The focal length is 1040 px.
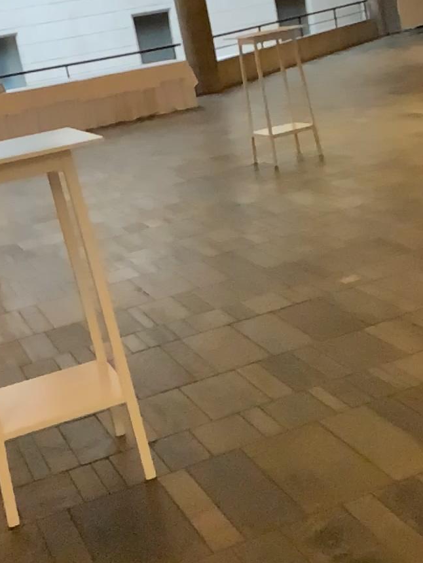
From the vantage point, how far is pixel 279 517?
315cm

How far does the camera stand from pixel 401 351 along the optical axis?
424cm

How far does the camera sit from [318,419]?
12.4 feet

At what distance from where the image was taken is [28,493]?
3678 millimetres

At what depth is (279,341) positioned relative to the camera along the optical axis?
4631mm

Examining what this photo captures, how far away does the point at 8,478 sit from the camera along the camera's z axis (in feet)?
12.4
